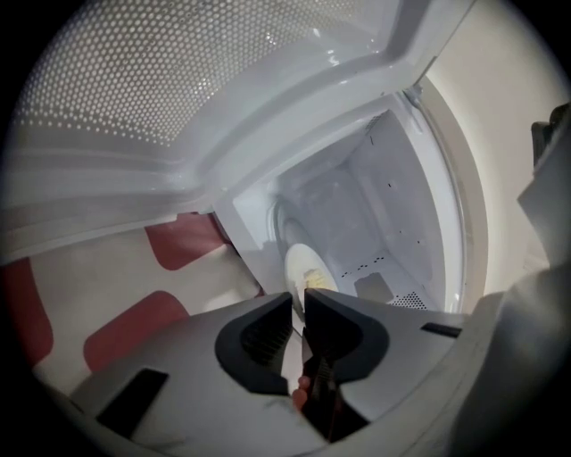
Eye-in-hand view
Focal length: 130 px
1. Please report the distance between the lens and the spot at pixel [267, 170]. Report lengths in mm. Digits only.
110
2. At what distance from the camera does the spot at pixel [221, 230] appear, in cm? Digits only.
15.4
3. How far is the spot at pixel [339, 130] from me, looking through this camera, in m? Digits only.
0.094
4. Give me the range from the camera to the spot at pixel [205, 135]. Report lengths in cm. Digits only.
5.7
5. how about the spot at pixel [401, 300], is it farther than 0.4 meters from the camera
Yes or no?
no
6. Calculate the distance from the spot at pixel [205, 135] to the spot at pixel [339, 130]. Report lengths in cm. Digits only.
9.8
